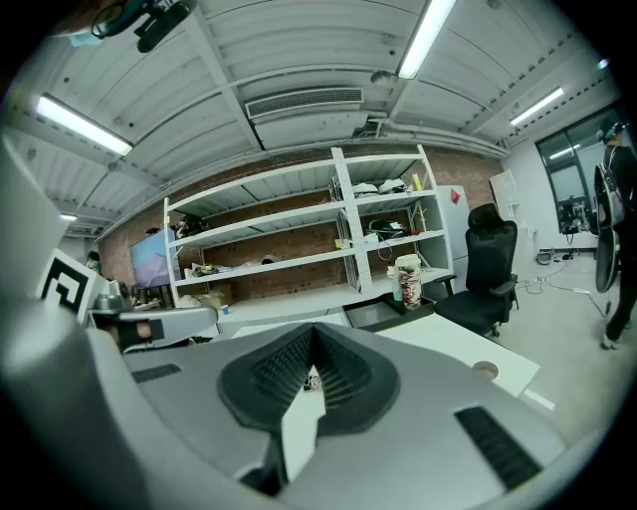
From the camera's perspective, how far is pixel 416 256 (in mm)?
476

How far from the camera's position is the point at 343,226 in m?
1.829

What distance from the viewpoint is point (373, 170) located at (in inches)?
61.31

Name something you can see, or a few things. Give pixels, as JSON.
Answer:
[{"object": "umbrella", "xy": [312, 379]}]

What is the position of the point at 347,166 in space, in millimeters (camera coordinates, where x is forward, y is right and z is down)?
(1403, 316, -863)

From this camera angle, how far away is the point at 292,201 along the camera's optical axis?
1899 millimetres

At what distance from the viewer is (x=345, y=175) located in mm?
1268

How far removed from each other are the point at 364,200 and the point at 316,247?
0.872 meters

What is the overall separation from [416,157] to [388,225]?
2.723ft

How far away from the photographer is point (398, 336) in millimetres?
385

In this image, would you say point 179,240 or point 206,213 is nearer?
point 179,240

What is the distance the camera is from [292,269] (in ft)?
6.203

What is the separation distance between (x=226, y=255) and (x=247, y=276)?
422 mm

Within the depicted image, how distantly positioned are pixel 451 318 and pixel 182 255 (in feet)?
10.552

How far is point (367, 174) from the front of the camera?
64.85 inches

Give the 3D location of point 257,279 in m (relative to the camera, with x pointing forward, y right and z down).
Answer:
(1.881, -0.784, 0.370)

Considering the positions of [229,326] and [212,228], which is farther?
[229,326]
